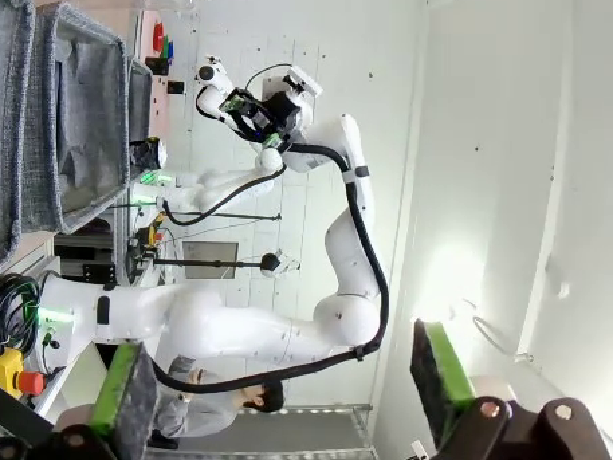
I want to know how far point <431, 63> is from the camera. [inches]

132.8 inches

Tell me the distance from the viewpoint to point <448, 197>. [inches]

123.4 inches

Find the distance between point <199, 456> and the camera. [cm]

327.1 centimetres

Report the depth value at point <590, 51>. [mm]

1792 millimetres

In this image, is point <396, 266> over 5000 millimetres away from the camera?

no

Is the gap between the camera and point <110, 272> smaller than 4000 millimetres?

yes

